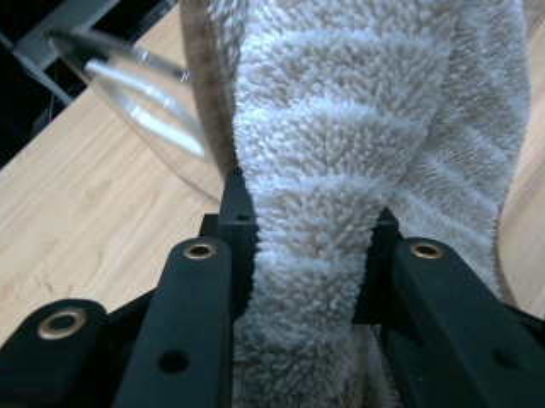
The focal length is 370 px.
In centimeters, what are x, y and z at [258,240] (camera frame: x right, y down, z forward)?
(-0.3, 0.8, 8.3)

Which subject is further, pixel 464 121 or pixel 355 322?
pixel 464 121

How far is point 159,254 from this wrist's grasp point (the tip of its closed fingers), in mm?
179

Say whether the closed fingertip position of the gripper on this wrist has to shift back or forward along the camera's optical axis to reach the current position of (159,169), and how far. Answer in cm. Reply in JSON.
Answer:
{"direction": "forward", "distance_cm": 20.4}

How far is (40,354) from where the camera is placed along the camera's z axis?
5.3 centimetres

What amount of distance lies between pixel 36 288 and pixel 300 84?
30.4cm

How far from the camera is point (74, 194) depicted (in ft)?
1.125

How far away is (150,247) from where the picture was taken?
0.269 m

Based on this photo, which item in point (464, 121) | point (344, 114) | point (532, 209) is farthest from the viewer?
point (532, 209)

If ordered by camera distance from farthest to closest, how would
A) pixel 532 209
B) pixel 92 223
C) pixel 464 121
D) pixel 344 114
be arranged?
pixel 92 223, pixel 532 209, pixel 464 121, pixel 344 114

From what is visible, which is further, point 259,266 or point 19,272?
point 19,272

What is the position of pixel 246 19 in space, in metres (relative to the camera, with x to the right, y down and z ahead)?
(-0.006, -0.042, 0.083)

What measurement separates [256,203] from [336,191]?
0.060 ft

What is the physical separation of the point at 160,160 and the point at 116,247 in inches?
3.30

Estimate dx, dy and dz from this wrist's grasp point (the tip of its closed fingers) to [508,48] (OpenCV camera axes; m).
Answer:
(0.063, -0.049, 0.000)

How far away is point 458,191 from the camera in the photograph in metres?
0.120

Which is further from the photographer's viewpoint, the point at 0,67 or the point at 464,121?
the point at 0,67

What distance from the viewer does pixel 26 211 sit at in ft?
1.179

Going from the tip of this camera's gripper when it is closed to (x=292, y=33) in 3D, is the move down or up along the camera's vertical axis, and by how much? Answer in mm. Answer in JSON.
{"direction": "up", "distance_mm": 38}

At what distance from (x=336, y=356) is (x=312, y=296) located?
14 millimetres

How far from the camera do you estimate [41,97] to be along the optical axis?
5.883ft

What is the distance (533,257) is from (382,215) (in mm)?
134

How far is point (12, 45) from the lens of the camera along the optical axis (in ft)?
5.117

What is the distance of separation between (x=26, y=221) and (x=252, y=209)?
0.352m

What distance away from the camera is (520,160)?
20.2 centimetres

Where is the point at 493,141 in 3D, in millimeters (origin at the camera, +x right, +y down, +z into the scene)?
(72, -20, 121)

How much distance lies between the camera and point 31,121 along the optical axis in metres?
1.847
